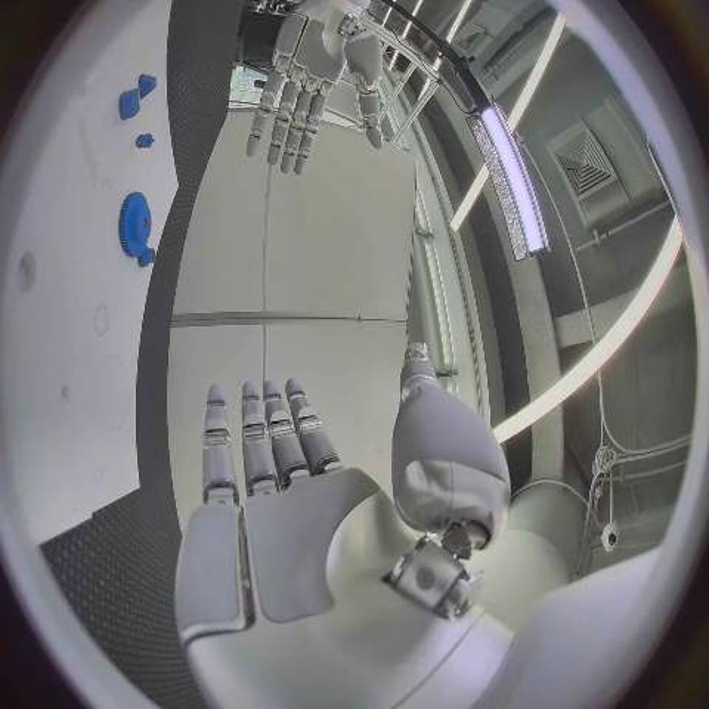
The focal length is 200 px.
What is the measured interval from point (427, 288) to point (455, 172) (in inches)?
56.04

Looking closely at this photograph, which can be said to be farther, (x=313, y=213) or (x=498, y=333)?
(x=498, y=333)

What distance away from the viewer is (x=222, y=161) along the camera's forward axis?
73.2cm

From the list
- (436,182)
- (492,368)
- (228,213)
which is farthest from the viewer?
(436,182)

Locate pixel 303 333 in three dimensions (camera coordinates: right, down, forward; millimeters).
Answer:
(-256, -97, 1137)

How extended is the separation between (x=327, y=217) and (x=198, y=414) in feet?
3.700

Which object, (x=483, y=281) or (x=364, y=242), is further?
(x=483, y=281)

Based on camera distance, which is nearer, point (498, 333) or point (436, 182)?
point (498, 333)

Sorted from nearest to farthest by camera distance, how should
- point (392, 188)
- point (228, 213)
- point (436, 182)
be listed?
point (228, 213) < point (392, 188) < point (436, 182)

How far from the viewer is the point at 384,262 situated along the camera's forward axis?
1232 millimetres

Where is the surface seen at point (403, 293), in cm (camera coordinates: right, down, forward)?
(39.3, -34.1, 134.2)

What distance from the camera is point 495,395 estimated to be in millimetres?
1551

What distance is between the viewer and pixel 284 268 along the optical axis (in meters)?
1.031

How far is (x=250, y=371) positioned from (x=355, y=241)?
855 millimetres

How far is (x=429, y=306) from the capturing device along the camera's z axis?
7.016 feet

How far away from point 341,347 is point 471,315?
1.506 m

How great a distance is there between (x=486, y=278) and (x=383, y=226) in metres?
1.383

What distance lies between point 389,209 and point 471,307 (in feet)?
4.209

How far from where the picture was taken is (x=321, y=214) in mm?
1016

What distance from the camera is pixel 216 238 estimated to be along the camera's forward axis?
2.793ft

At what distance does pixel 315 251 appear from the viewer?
1066mm

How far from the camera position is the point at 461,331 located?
194.6 centimetres

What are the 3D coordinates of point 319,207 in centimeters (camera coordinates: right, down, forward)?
(-15.7, -65.9, 100.2)
